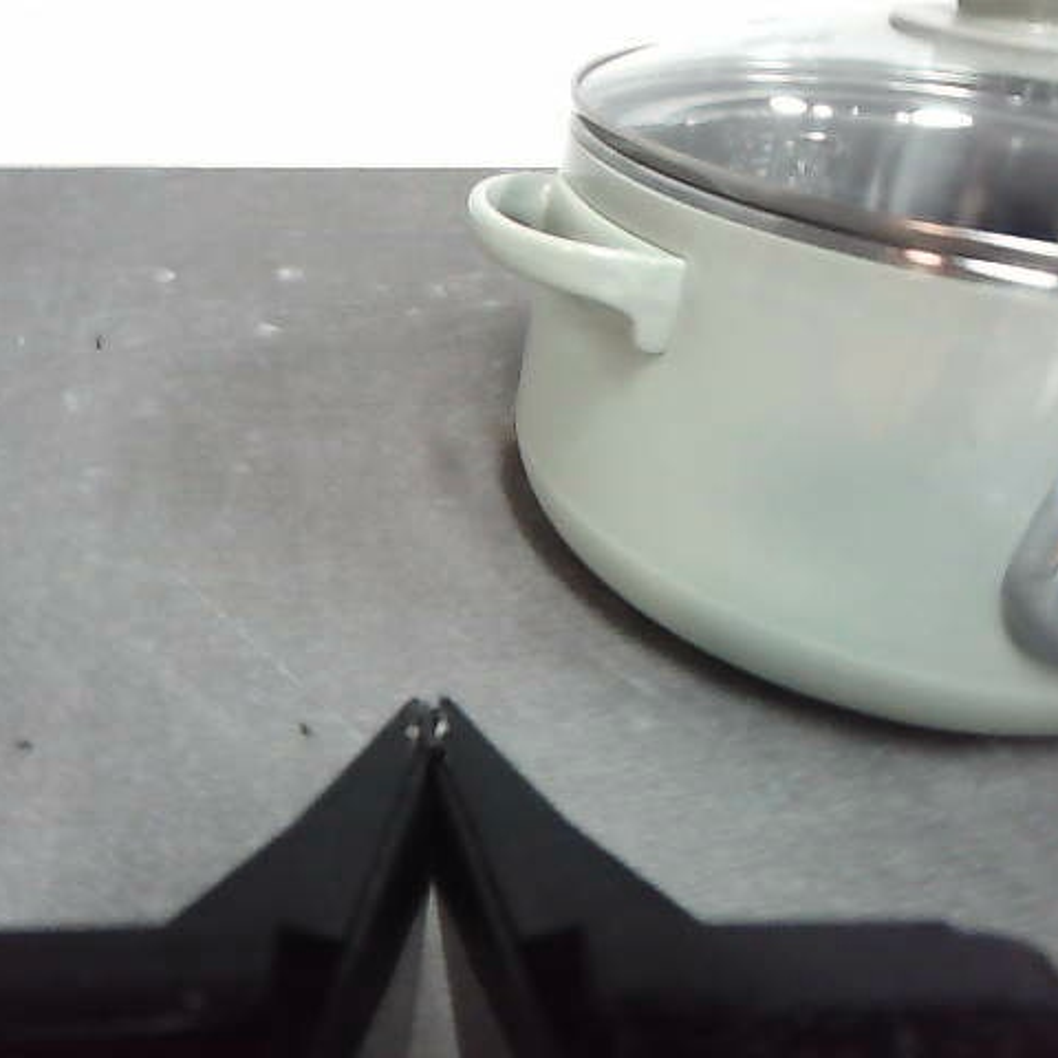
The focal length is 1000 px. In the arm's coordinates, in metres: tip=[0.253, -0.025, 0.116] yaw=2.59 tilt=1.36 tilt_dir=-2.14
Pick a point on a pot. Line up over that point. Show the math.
Pot: at (816, 406)
Spot straight below the gripper: below the picture
Gap right in the picture ~ 0.088 m
Gap up in the picture ~ 0.112 m
Picture right, in the arm's axes = (cos(yaw), sin(yaw)) = (cos(2.59), sin(2.59)) = (-0.852, 0.524)
Picture up, in the arm's axes = (-sin(yaw), cos(yaw)) = (-0.524, -0.852)
Move = gap right * picture right + gap up * picture up = 0.088 * (-0.852, 0.524) + 0.112 * (-0.524, -0.852) = (-0.134, -0.049) m
New position = tip + move = (0.253, -0.025) + (-0.134, -0.049) = (0.119, -0.074) m
Distance to move = sqrt((-0.134)**2 + (-0.049)**2) = 0.143 m
Lined up already (within 0.02 m)? 0.143 >= 0.02, so no
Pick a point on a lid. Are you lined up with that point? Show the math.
Lid: at (933, 126)
Spot straight below the gripper: below the picture
Gap right in the picture ~ 0.190 m
Gap up in the picture ~ 0.308 m
Picture right, in the arm's axes = (cos(yaw), sin(yaw)) = (cos(2.59), sin(2.59)) = (-0.852, 0.524)
Picture up, in the arm's axes = (-sin(yaw), cos(yaw)) = (-0.524, -0.852)
Move = gap right * picture right + gap up * picture up = 0.190 * (-0.852, 0.524) + 0.308 * (-0.524, -0.852) = (-0.323, -0.163) m
New position = tip + move = (0.253, -0.025) + (-0.323, -0.163) = (-0.070, -0.188) m
Distance to move = sqrt((-0.323)**2 + (-0.163)**2) = 0.362 m
Lined up (within 0.02 m)? 0.362 >= 0.02, so no
